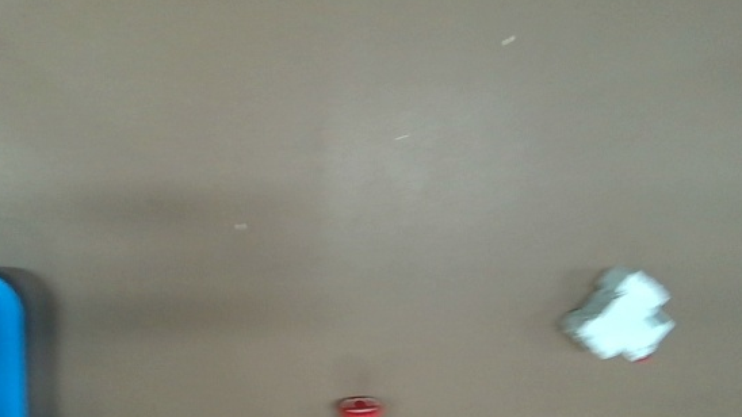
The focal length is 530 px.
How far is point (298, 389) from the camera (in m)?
0.51
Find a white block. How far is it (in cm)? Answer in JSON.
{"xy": [619, 316], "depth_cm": 48.4}
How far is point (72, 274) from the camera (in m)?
0.48
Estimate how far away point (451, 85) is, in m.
0.47
